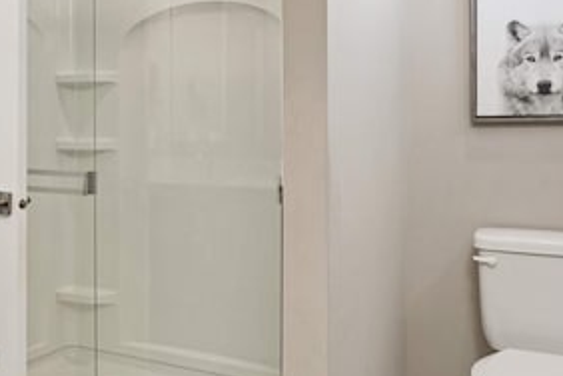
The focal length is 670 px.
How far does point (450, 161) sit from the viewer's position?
8.15 ft

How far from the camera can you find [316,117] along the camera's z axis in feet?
5.47

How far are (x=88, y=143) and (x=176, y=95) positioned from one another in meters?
0.42

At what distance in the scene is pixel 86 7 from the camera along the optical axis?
2600 mm

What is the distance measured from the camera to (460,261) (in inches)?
98.8

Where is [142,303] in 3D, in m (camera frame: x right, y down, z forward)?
(-0.58, 0.47, 2.77)

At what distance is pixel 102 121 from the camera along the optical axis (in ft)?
8.72

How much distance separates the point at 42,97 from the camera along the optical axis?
2.64 m

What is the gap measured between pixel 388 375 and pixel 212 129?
1063 mm

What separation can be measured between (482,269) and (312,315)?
0.83 metres

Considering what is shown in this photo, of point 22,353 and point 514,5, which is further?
point 514,5

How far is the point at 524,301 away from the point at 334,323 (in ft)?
2.64

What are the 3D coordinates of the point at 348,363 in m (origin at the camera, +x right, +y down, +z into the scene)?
(0.17, 0.46, 1.90)

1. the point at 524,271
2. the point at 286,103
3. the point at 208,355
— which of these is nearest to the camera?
the point at 286,103

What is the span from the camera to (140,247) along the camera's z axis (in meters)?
2.76

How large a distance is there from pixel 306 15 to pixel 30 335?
5.84ft

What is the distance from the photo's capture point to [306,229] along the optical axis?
1.71 metres

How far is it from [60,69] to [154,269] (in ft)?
2.99

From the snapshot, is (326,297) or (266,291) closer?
(326,297)

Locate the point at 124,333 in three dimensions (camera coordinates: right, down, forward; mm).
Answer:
(-646, 587, 2750)

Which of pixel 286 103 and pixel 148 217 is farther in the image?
pixel 148 217

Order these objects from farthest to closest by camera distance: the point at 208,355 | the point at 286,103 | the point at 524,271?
the point at 208,355 > the point at 524,271 > the point at 286,103

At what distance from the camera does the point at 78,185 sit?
2.71 meters
